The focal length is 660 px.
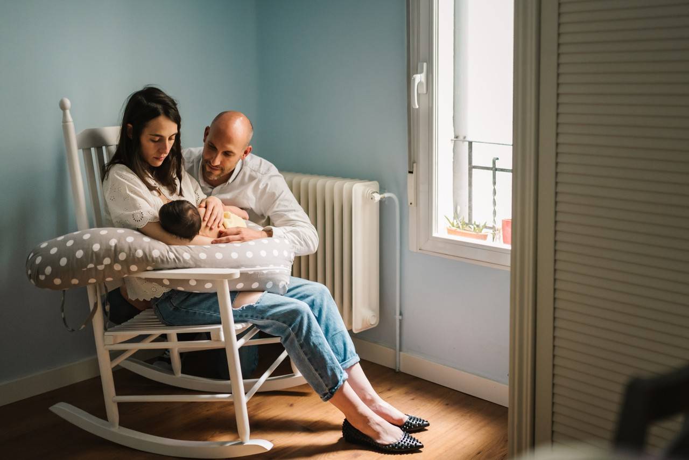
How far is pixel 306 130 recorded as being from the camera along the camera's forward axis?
9.28 feet

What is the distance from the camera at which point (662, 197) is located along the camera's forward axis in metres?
1.38

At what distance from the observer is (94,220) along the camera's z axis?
234cm

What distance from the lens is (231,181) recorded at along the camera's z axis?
2.35 m

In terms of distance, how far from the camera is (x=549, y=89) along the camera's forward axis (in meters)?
1.52

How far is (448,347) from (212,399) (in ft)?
3.07

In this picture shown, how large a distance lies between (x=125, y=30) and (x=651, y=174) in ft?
6.38

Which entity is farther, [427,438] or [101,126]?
[101,126]

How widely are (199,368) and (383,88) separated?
1.31 m

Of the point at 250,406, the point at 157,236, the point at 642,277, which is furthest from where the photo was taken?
the point at 250,406

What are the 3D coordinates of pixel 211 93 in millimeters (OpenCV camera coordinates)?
(-565, -581, 2797)

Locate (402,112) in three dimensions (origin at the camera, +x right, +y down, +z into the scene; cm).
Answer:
(22, -44, 246)

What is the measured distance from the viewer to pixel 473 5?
2213 millimetres

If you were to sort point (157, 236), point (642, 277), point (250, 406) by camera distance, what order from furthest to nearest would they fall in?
point (250, 406)
point (157, 236)
point (642, 277)

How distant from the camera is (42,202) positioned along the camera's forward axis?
7.72 ft

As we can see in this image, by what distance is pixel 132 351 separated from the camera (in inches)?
80.3

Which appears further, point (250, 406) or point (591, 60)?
point (250, 406)

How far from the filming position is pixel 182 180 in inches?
86.7

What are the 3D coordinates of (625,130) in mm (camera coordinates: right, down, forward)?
(603, -215, 1410)

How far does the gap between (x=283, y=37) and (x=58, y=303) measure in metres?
1.42

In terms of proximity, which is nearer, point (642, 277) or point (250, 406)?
point (642, 277)

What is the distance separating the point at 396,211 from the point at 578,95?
44.0 inches

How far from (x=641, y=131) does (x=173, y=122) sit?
4.39 feet
